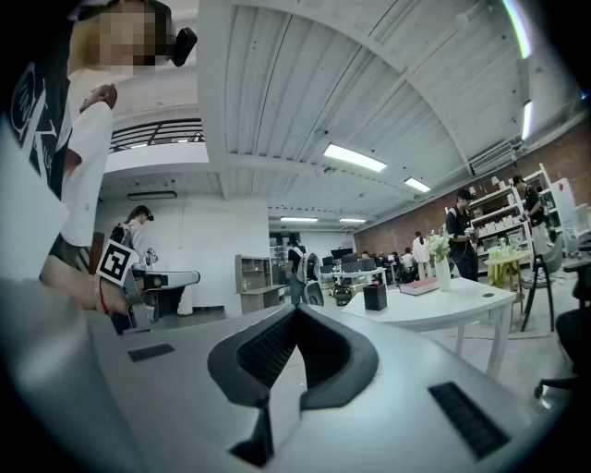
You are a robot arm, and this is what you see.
### Say which is more distant from the camera: the point at (187, 158) or the point at (331, 271).
The point at (331, 271).

### Nearer to camera: the point at (364, 184), or the point at (334, 159)?
The point at (334, 159).

### What is the depth value of the point at (189, 200)? I need it in m.
2.72 meters.

### How much distance lies between the point at (334, 159) and the point at (187, 158), point to point? I need it in m.
2.51 meters.

### How far off is the point at (207, 318) from the point at (177, 226)? I need it in m.
2.01 meters.

### Depth of the point at (177, 226) from the viewer? I need it in m.
2.52 meters.

### Give the depth of the point at (207, 318) relative to the camera. I need it in m.
2.06 meters.

### I want to know how far the point at (189, 200) is from the point at (331, 271). I need it in m.
4.20 meters.

